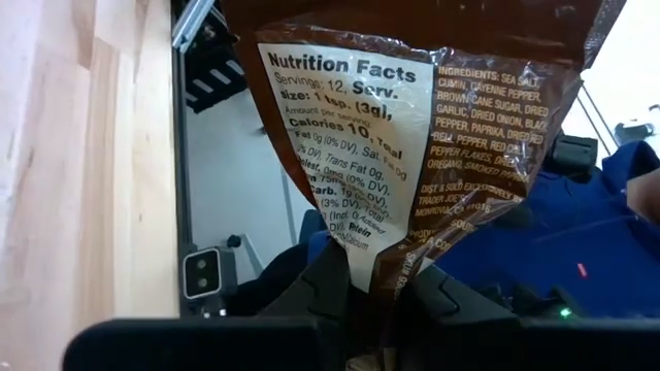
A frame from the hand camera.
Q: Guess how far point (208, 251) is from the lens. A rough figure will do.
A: 33 cm
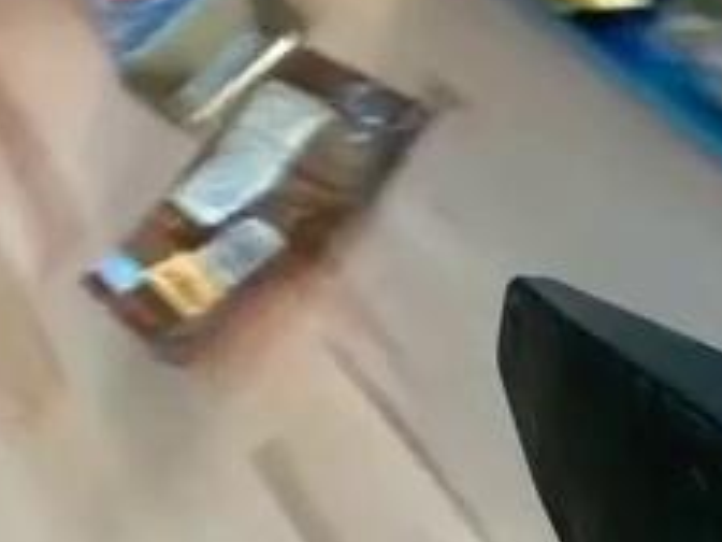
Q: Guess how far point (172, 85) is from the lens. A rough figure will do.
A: 39 cm
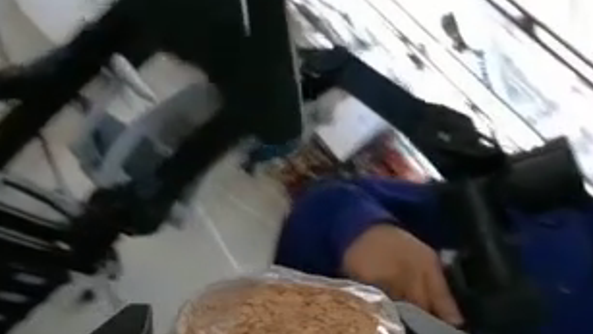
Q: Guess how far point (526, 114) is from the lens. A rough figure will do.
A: 388 cm
